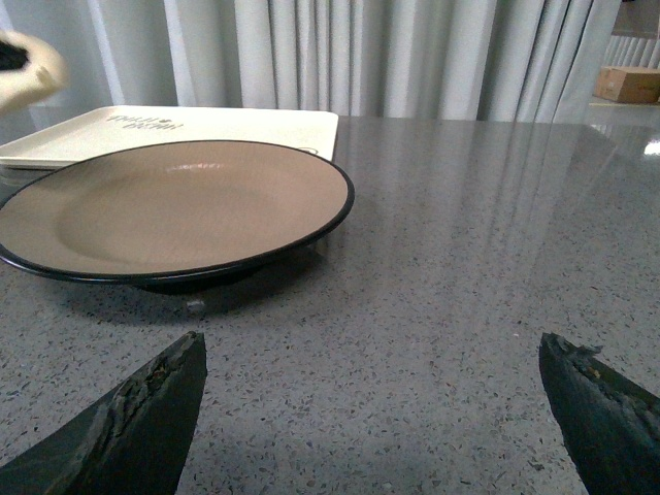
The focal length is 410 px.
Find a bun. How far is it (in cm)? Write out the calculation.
Location: (26, 67)
Endpoints: (34, 36), (34, 103)
Span in pixels = 103 - 36 = 67 px
Actual span ≈ 4.9 cm
Depth = focal length · actual span / span in pixels = 410 · 4.9 / 67 = 30.0 cm
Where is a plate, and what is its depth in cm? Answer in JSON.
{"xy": [176, 201], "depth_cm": 32.5}
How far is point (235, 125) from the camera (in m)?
0.626
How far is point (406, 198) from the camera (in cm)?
40.1
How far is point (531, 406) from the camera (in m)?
0.187
